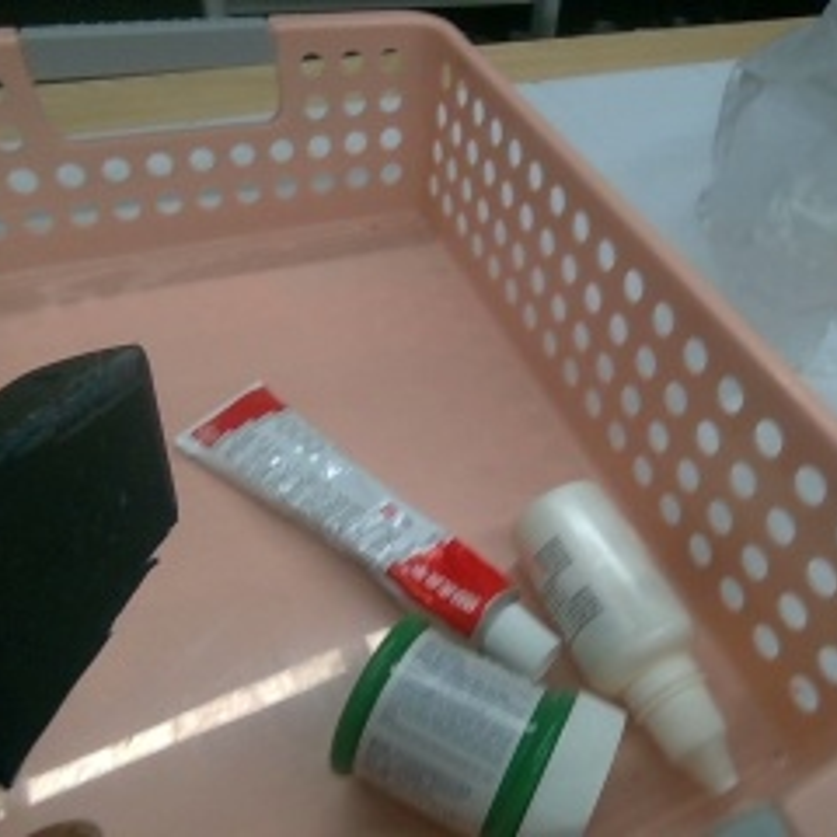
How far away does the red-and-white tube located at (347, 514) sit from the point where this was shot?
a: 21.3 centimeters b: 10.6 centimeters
a: 21.3 centimeters
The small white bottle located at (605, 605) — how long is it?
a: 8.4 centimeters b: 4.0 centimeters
a: 8.4 centimeters
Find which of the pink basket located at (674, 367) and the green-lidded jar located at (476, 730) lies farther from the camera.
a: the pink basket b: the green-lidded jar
a: the pink basket
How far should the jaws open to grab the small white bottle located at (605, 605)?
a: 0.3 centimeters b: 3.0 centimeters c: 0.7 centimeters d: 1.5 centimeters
b: 3.0 centimeters
